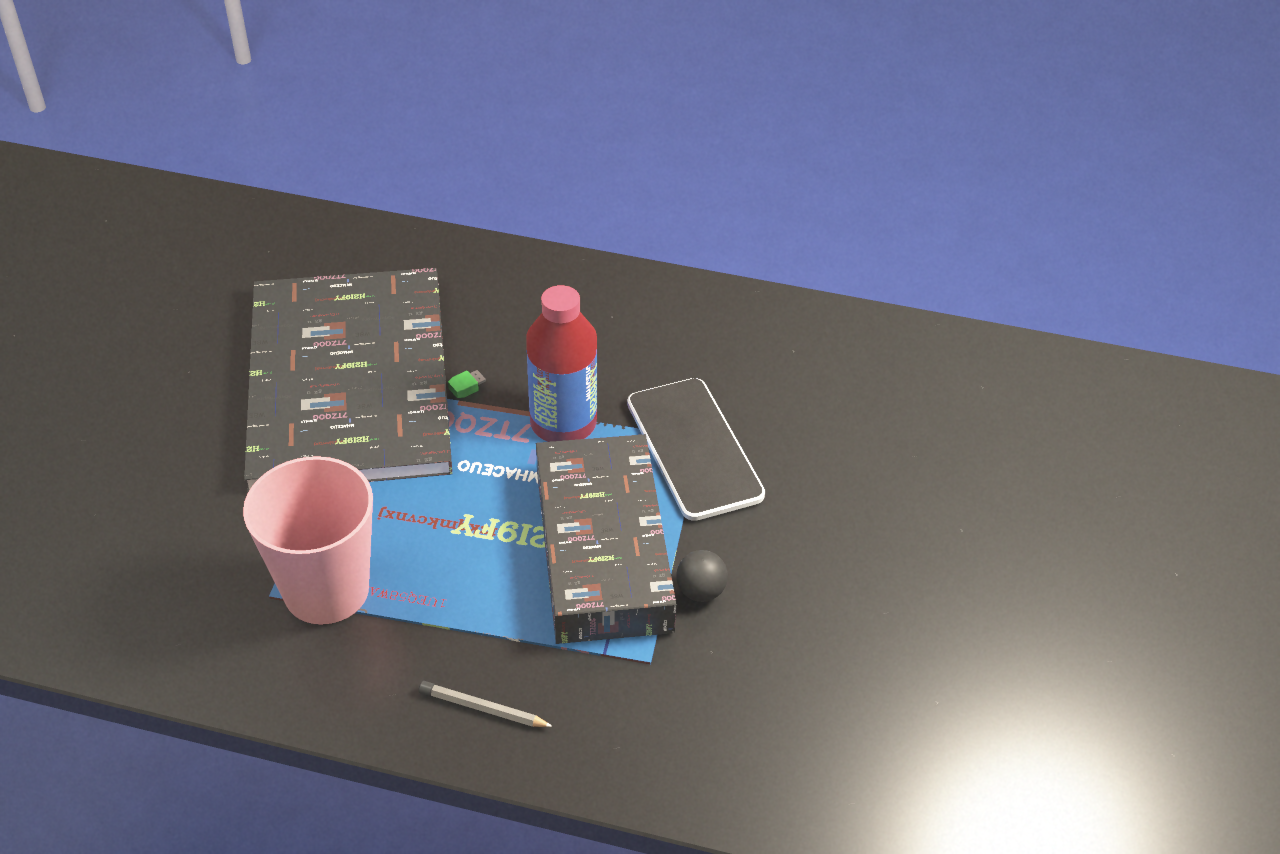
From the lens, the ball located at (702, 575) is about 1.1 m away.
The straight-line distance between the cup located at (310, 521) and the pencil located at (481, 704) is 0.2 m.
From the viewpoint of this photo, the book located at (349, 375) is 1.3 m away.
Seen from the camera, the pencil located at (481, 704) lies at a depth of 1.1 m.
